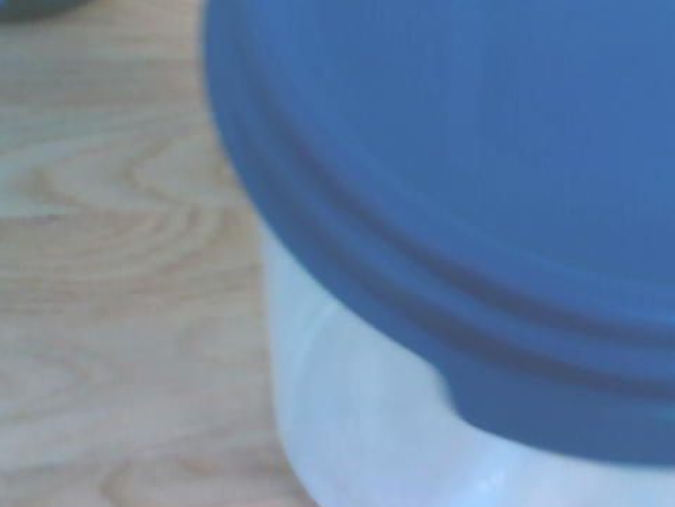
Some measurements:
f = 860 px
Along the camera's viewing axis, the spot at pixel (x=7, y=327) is 32.7 cm out.
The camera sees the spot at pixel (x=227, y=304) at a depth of 33.8 cm.
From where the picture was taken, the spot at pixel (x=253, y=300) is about 33.9 cm away.
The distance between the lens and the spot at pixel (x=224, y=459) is 30.8 cm.
